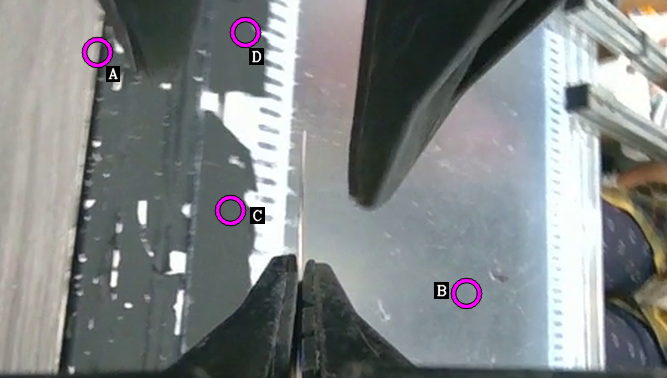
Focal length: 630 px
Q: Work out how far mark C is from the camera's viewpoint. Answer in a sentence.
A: Its depth is about 14.7 inches.
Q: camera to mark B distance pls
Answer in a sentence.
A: That's 20.9 inches.
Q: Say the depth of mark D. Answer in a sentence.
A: I'd estimate 15.4 inches.
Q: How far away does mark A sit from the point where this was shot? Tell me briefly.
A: Around 12.9 inches.
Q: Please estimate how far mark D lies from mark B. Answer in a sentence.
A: It's about 11.1 inches.
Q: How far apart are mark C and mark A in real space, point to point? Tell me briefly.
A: 4.5 inches
